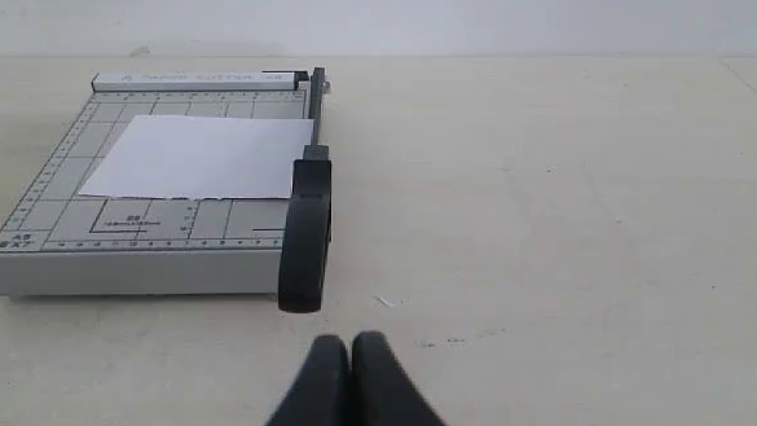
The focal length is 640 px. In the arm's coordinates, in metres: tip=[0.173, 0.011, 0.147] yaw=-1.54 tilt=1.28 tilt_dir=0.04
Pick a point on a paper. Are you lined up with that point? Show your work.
Paper: at (166, 157)
Where the gripper would land if it went straight down: below the image
Offset right in the image ≈ -0.120 m
Offset up in the image ≈ 0.293 m
Image right, in the arm's axes = (cos(yaw), sin(yaw)) = (cos(-1.54), sin(-1.54)) = (0.031, -1.000)
Image up, in the arm's axes = (-sin(yaw), cos(yaw)) = (1.000, 0.031)
Move = offset right × image right + offset up × image up = -0.120 × (0.031, -1.000) + 0.293 × (1.000, 0.031) = (0.289, 0.129) m
Goal = tip + move = (0.173, 0.011) + (0.289, 0.129) = (0.462, 0.140) m
Distance to move = √(0.289² + 0.129²) = 0.316 m
Lined up (within 0.02 m)? 0.316 ≥ 0.02, so no
